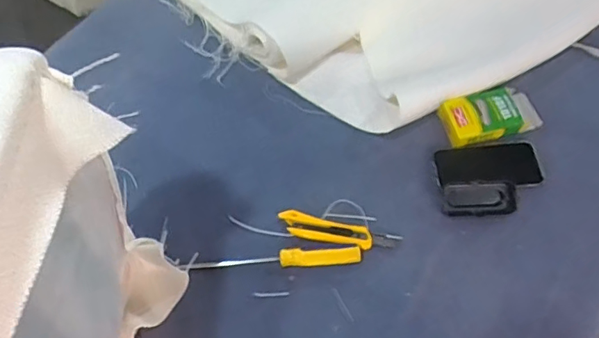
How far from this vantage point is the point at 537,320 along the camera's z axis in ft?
2.282

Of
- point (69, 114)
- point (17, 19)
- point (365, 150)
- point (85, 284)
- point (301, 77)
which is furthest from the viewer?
point (17, 19)

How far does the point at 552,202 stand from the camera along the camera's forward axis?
76.4 cm

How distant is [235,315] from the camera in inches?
27.43

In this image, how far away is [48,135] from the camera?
0.415 metres

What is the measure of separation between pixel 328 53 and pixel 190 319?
0.515 meters

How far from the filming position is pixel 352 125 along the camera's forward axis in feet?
2.792

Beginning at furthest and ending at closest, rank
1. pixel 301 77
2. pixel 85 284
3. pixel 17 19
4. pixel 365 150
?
pixel 17 19
pixel 301 77
pixel 365 150
pixel 85 284

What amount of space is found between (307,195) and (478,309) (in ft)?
0.973

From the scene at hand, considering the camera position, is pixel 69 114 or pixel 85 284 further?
pixel 85 284

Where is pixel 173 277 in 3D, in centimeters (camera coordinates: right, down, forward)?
(-17.5, 15.0, 71.9)

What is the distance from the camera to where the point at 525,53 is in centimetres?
92.7

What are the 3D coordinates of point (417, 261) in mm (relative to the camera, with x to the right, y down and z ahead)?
(170, 133, 740)

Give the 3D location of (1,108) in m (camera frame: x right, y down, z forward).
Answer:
(-0.219, -0.044, 0.380)

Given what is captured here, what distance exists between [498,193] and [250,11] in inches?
21.06

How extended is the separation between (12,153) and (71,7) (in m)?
1.891

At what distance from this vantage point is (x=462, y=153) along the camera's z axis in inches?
33.01

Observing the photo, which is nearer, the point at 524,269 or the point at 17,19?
the point at 524,269

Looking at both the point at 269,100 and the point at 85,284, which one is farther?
the point at 269,100

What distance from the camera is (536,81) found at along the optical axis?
39.54 inches

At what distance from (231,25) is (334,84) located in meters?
0.224

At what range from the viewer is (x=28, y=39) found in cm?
220.0

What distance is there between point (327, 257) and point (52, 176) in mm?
409
